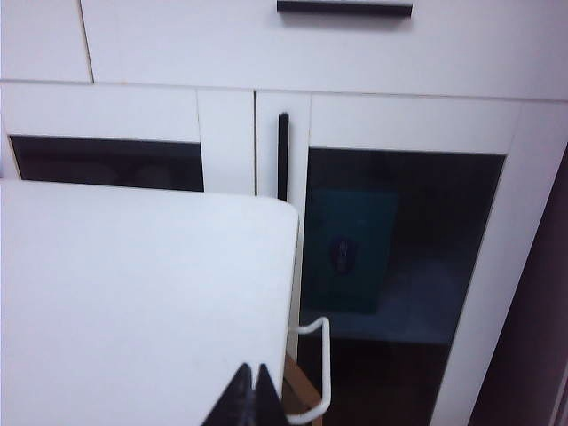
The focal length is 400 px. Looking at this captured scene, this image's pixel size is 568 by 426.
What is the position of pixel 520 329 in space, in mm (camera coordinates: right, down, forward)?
(356, 181, 623)

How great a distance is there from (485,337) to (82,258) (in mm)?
606

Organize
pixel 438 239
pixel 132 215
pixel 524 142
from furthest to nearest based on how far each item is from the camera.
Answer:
pixel 438 239 → pixel 524 142 → pixel 132 215

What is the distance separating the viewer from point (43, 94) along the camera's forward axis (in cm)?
50.6

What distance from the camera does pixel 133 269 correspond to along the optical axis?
352 mm

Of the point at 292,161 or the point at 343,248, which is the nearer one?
the point at 292,161

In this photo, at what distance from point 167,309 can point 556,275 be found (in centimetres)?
51.1

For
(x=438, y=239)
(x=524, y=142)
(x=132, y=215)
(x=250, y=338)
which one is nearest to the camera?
(x=250, y=338)

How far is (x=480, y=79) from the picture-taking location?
482mm

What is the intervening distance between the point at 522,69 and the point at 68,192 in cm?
55.6

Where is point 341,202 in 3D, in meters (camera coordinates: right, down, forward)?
(0.073, -0.012, 0.563)

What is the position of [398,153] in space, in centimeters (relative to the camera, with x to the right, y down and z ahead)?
(14.2, -7.7, 52.8)

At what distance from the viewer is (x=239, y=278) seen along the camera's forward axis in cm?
34.6

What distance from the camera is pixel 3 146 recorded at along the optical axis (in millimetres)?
542

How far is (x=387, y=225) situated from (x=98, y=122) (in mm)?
411

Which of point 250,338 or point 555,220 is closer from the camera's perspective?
point 250,338

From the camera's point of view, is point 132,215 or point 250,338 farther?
point 132,215

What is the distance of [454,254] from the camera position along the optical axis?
59.5cm

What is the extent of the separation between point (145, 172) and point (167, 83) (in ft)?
0.42

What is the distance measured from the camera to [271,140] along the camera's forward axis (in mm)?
524

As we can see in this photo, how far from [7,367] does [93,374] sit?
55mm

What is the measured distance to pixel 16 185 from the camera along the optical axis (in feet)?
1.63

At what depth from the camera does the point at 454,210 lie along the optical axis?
1.846ft
